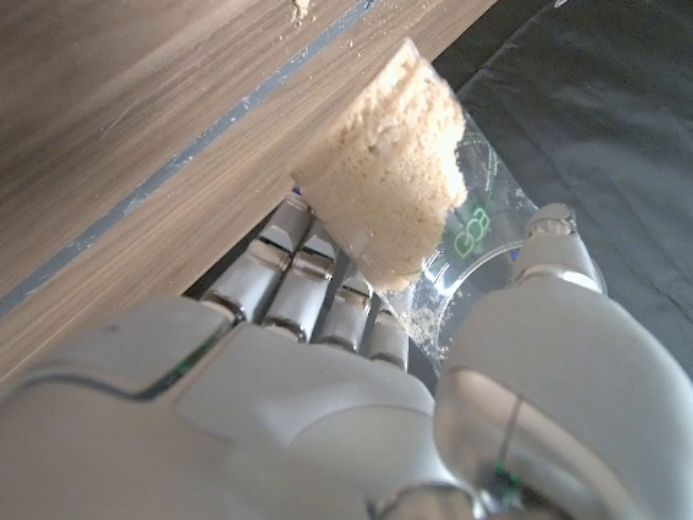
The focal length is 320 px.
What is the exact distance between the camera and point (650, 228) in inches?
25.13

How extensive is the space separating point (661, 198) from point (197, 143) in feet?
2.930

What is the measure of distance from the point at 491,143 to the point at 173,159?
57.1 cm

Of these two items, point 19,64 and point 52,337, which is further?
point 52,337

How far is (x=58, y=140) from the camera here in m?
0.186

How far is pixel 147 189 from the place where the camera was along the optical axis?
0.885 ft

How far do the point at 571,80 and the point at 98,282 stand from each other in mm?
873

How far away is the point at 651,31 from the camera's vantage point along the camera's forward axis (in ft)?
2.290

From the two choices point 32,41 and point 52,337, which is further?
point 52,337

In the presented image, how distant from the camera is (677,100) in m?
0.678

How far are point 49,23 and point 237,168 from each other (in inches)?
8.16

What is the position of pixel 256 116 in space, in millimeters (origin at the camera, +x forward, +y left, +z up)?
(310, 82, 122)

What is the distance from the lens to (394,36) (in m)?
0.419

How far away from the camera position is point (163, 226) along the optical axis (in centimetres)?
32.6

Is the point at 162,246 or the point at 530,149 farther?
the point at 530,149

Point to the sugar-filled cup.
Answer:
[403,202]

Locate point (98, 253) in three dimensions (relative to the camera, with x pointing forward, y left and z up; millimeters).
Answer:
(281, 200, 4)

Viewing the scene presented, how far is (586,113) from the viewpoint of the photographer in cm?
65.3
